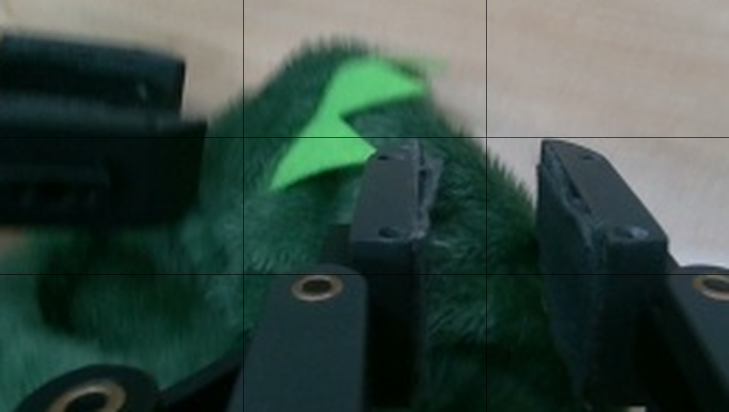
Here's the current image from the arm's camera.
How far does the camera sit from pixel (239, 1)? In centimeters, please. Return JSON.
{"value_cm": 18.7}

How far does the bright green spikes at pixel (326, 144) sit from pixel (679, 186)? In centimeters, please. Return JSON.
{"value_cm": 7.4}

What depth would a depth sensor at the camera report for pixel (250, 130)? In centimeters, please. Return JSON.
{"value_cm": 11.9}

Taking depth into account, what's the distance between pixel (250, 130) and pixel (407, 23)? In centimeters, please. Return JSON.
{"value_cm": 6.3}

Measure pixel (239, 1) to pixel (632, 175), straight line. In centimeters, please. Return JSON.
{"value_cm": 12.7}

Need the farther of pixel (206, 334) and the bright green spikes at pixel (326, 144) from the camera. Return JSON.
{"value": "pixel (206, 334)"}

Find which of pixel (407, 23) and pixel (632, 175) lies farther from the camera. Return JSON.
{"value": "pixel (407, 23)"}

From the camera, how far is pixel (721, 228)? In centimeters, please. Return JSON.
{"value_cm": 11.3}

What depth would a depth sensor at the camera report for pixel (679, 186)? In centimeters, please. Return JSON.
{"value_cm": 11.9}

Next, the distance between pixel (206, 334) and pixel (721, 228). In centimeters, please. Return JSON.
{"value_cm": 10.3}

